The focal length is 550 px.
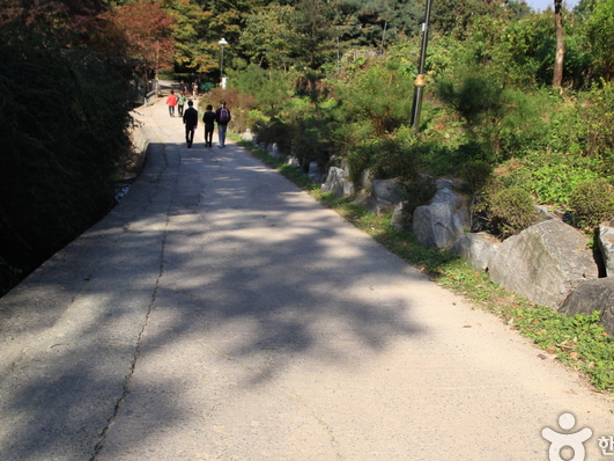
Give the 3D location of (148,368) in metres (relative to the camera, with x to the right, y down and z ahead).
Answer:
(-1.15, 1.01, 4.10)

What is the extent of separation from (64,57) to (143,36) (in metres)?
42.3

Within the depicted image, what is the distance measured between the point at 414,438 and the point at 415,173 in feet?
21.7

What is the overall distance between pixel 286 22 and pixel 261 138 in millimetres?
16781

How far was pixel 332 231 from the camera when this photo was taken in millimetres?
8822

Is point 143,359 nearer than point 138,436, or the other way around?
point 138,436

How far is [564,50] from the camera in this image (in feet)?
43.8

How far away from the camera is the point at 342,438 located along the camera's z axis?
3315 millimetres

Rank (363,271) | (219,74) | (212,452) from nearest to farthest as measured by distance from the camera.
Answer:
(212,452)
(363,271)
(219,74)

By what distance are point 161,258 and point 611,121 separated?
6509 mm

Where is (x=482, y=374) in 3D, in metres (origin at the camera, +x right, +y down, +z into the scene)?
(1.33, 1.09, 4.15)

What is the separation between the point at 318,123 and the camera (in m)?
17.5

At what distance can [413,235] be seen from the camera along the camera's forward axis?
26.8 ft

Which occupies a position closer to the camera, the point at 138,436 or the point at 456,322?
the point at 138,436

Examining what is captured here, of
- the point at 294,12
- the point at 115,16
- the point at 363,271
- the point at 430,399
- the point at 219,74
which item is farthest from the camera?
the point at 219,74

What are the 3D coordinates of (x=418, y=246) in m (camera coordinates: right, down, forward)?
(1.57, 0.22, 7.75)

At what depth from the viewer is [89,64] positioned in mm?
10531

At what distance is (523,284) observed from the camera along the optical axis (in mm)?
5660

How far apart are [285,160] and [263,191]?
5.50m

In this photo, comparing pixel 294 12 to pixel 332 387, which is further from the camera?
pixel 294 12

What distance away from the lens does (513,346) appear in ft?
15.2

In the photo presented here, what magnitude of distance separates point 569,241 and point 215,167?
1229 cm

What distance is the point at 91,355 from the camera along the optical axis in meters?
4.24
